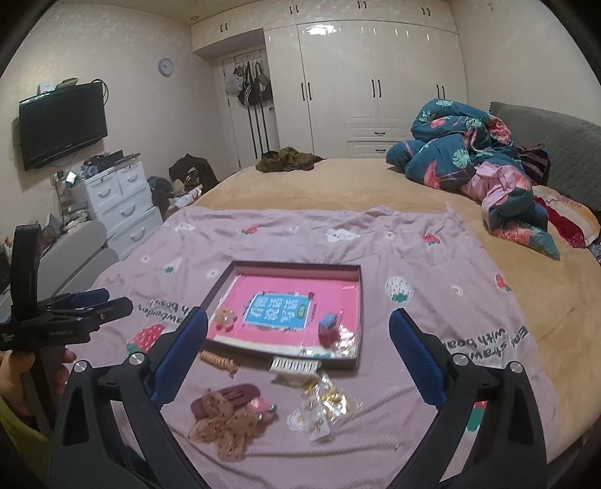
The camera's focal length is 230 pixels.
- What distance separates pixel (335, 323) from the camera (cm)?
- 36.3 centimeters
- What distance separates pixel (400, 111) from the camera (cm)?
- 212.3 centimeters
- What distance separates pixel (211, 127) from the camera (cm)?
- 280.7 centimeters
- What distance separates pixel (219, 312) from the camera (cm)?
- 42.2 centimeters
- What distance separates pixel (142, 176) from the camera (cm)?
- 140.2 centimeters
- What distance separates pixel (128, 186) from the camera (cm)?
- 128.2 centimeters
